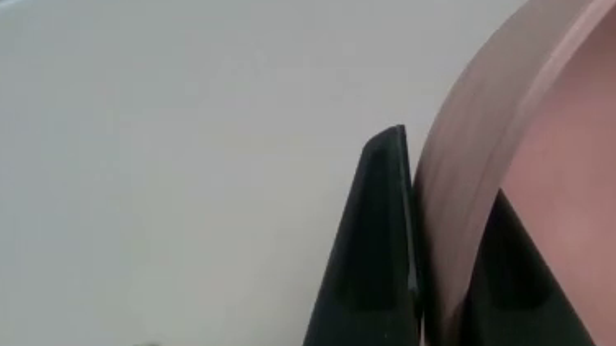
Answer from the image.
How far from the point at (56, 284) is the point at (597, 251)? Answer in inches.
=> roughly 10.7 in
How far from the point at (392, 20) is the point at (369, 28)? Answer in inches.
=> roughly 0.9 in
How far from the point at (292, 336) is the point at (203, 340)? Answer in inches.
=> roughly 1.8 in
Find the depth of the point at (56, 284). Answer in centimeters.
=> Roughly 30.5 cm from the viewpoint.
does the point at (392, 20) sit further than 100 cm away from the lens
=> no
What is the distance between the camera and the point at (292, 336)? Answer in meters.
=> Approximately 0.277 m.
